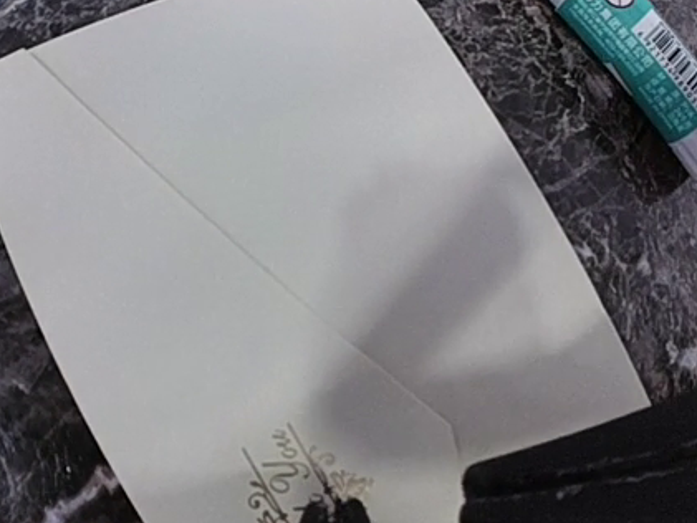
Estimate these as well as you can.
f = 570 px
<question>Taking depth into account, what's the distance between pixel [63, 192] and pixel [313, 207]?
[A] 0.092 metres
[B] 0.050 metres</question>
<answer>[B] 0.050 metres</answer>
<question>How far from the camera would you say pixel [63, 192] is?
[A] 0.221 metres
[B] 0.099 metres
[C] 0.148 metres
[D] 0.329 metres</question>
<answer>[B] 0.099 metres</answer>
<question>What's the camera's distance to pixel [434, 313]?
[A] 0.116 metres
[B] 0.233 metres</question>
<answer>[A] 0.116 metres</answer>
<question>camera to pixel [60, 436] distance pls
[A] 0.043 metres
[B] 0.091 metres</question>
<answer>[B] 0.091 metres</answer>
